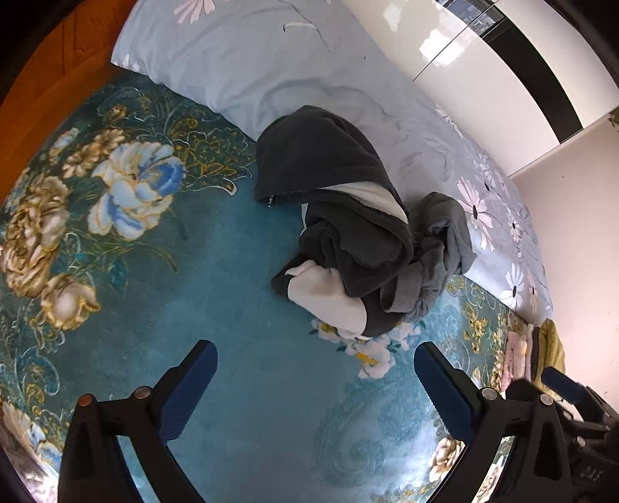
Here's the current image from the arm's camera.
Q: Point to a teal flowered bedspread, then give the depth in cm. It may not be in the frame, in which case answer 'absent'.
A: <217, 279>, 31.1 cm
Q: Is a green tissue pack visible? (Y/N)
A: N
